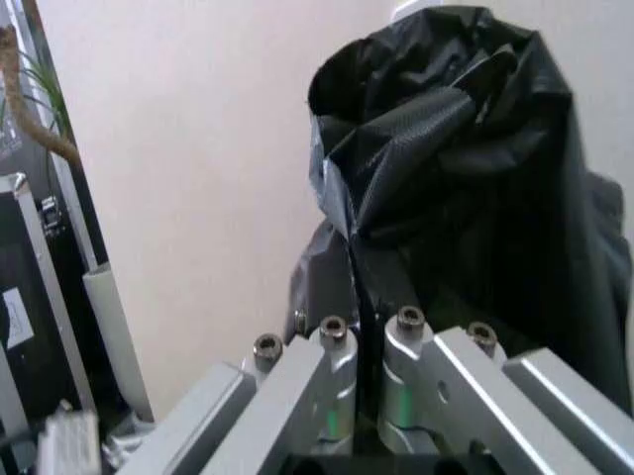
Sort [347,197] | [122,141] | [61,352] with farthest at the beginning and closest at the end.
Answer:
[61,352]
[122,141]
[347,197]

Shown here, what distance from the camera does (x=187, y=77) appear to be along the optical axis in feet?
1.500

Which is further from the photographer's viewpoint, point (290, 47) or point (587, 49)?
point (290, 47)

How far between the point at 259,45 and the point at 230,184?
5.68 inches

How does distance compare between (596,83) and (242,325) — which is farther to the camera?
(242,325)

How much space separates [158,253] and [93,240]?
849mm

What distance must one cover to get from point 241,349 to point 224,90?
0.945 feet

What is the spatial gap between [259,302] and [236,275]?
47mm

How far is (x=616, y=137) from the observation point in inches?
10.36

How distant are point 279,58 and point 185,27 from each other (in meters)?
0.156

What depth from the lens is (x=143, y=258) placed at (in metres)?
0.569

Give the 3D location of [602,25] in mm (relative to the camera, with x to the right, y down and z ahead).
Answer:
(235, -129, 256)

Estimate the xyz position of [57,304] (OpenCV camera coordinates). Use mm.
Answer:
(-712, 138, 898)

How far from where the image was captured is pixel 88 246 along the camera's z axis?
1.173m

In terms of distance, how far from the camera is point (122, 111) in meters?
0.529

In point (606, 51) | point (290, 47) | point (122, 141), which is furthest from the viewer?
point (122, 141)

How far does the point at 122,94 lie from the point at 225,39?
0.223m

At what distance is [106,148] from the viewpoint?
56.3 centimetres

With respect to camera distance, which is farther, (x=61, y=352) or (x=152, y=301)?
(x=61, y=352)

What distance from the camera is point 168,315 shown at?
1.851 ft

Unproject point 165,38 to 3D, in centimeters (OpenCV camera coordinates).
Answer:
(-21.0, -21.8, 46.2)

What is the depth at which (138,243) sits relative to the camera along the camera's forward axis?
0.568 metres

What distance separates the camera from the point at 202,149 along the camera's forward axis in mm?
468
